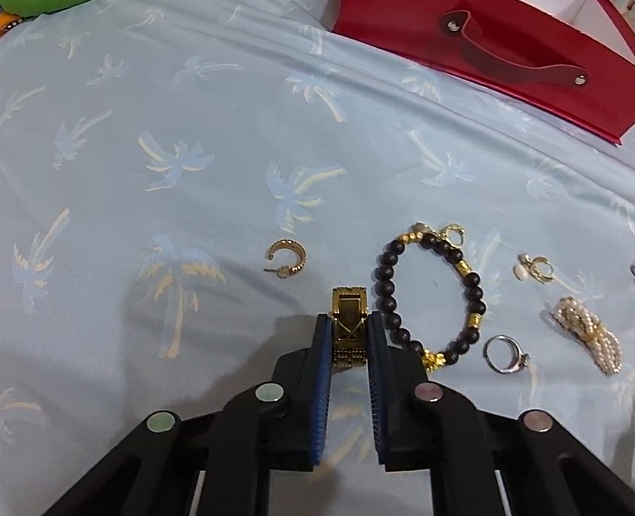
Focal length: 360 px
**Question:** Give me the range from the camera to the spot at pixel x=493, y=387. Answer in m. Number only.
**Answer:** 0.149

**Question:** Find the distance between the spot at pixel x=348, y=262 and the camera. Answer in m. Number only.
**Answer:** 0.172

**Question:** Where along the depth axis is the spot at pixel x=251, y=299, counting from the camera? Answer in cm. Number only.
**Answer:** 15.7

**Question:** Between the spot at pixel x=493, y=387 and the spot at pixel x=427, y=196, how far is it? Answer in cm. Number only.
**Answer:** 11.2

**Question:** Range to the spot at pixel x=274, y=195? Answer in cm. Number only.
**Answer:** 18.5

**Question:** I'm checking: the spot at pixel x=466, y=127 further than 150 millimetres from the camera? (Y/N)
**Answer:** Y

